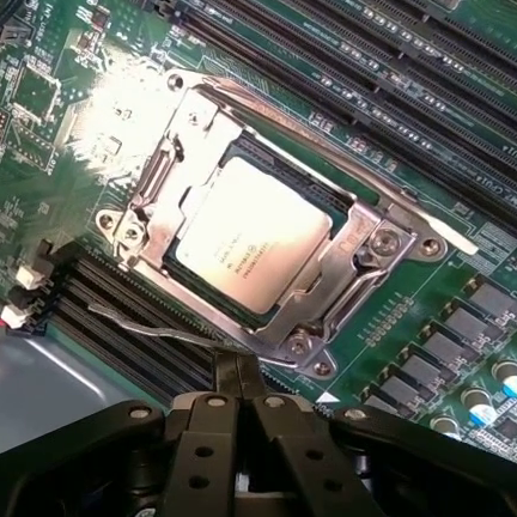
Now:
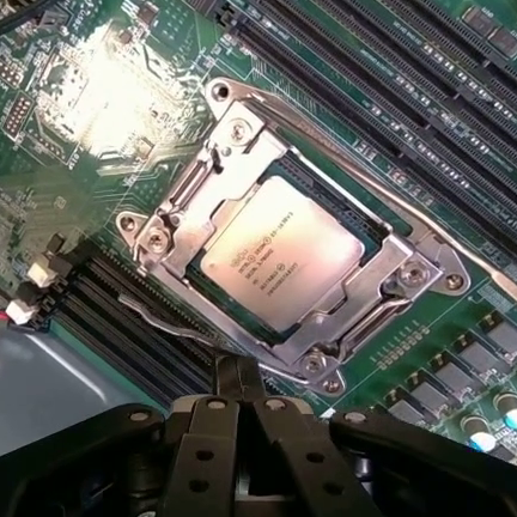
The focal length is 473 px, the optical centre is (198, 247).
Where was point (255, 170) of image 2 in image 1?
[215, 154]
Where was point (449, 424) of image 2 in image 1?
[449, 399]
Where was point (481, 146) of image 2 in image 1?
[437, 104]
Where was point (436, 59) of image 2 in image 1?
[377, 21]
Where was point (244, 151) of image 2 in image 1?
[203, 136]
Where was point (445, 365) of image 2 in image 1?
[432, 335]
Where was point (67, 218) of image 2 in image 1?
[52, 223]
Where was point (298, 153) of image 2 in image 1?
[254, 132]
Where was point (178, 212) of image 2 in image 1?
[150, 204]
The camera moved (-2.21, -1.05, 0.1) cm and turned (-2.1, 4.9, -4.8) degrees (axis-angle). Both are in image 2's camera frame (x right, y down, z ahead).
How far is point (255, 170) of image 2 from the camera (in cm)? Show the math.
Same point in image 1: (215, 154)
Lens distortion: small
Corrected for the turn = (215, 154) rotated by (2.1, -4.9, 4.8) degrees = (183, 136)
Disparity in x = 183 - 255 = -72 px
Pixels from centre = 183 - 198 = -15 px
Depth = (focal length × move right - pixels from centre × move ahead) / disparity = (473 × (-2.21) - (-15) × 0.1) / (-72) = (-1045.33 - (-1.5)) / (-72) = -1043.83 / (-72) = 14.5 cm
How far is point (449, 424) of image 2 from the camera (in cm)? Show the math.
Same point in image 1: (449, 399)
Lens distortion: small
Corrected for the turn = (449, 399) rotated by (2.1, -4.9, 4.8) degrees = (385, 392)
Disparity in x = 385 - 449 = -64 px
Pixels from centre = 385 - 198 = 187 px
Depth = (focal length × move right - pixels from centre × move ahead) / disparity = (473 × (-2.21) - 187 × 0.1) / (-64) = (-1045.33 - 18.7) / (-64) = -1064.03 / (-64) = 16.6 cm
